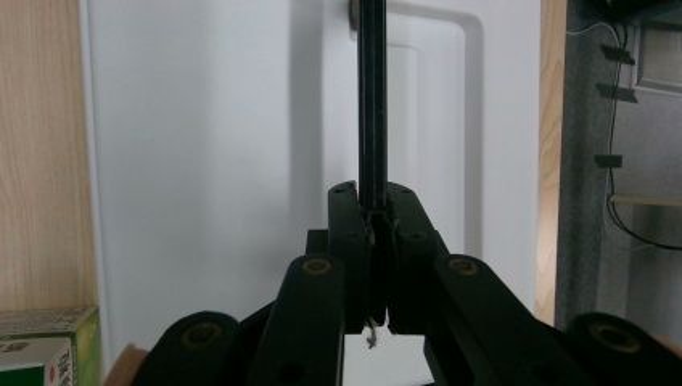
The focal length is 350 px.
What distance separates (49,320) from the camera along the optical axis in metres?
0.209

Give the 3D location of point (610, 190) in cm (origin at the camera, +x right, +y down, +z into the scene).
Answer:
(99.8, -1.2, 127.4)

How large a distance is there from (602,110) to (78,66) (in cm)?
151.5

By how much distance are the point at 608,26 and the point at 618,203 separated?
633 mm

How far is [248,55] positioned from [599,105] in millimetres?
1413

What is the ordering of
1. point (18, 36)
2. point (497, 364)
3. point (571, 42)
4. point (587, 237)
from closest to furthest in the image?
point (497, 364) → point (18, 36) → point (571, 42) → point (587, 237)

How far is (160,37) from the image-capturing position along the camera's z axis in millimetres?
220

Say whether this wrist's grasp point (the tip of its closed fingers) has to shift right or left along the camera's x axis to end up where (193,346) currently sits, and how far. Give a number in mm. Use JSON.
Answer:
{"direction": "left", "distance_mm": 33}

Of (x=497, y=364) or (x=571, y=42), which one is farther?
(x=571, y=42)

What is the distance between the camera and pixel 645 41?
1.275 meters

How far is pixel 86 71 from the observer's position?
0.216m

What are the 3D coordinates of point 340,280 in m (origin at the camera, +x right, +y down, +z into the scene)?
(0.000, 0.018, 0.071)

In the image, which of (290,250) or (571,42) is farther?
(571,42)

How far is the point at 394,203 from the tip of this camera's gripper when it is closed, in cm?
1.4

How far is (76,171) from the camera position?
0.223 meters

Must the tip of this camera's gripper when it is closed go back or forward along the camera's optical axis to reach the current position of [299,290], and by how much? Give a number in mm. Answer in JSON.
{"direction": "back", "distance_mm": 45}

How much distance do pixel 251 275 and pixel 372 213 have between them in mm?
173

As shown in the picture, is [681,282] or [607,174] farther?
[681,282]

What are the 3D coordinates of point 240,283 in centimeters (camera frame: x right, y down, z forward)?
(-7.0, 6.4, 24.8)

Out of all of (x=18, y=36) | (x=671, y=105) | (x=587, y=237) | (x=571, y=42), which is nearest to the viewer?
(x=18, y=36)

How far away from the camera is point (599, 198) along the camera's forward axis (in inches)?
49.47

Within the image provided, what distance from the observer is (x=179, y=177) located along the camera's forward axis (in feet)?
0.762

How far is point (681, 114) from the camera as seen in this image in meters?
1.381

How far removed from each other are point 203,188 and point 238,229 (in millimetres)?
36

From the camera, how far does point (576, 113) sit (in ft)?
3.905

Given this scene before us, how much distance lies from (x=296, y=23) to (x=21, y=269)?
0.237 m

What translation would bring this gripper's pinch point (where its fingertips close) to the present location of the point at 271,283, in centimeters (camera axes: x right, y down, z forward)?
(-5.8, 5.7, 14.0)
